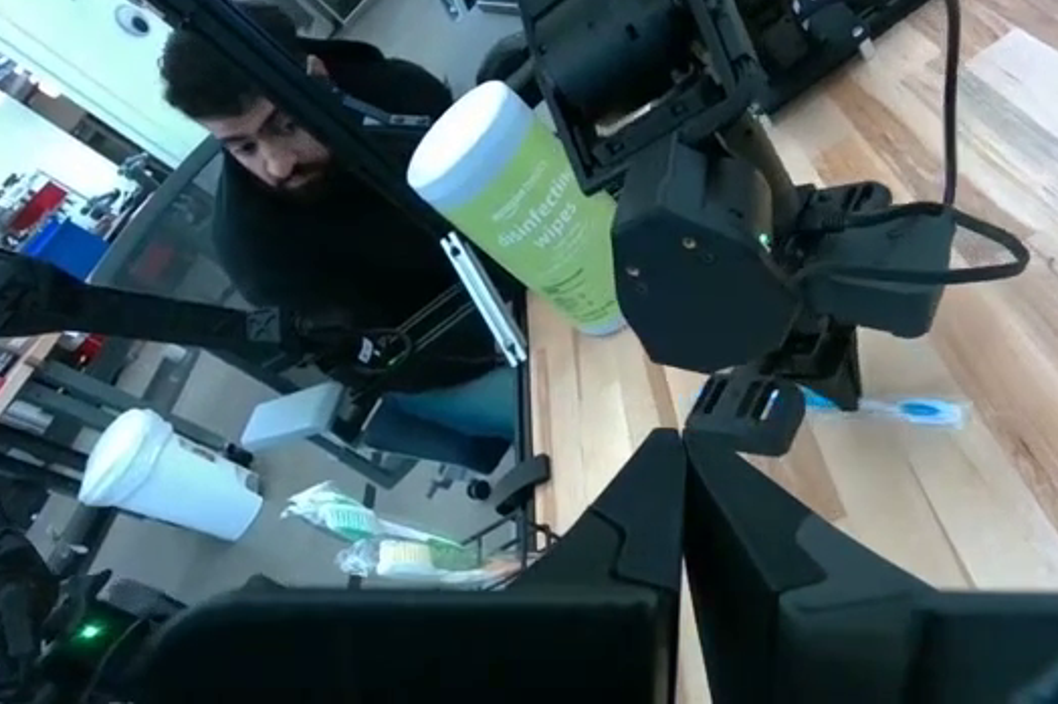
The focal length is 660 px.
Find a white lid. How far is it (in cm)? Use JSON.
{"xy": [471, 140], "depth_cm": 46.7}
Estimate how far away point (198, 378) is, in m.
3.518
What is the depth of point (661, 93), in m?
0.258
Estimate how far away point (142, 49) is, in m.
3.602
